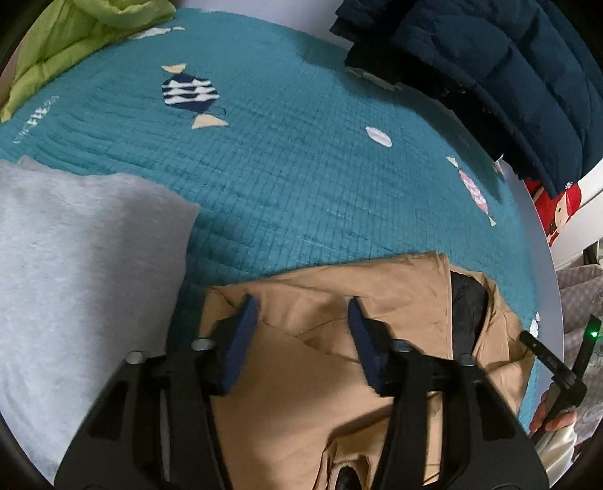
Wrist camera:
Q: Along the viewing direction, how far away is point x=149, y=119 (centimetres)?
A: It's about 17 centimetres away.
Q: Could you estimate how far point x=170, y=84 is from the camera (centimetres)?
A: It's roughly 20 centimetres from the lens.
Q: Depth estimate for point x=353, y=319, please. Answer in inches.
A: The camera is 4 inches from point x=353, y=319.
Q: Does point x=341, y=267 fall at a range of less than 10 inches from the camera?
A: Yep.
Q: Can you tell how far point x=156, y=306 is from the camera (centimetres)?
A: Maybe 9 centimetres.
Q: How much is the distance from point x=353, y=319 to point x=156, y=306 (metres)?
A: 0.10 metres or so.
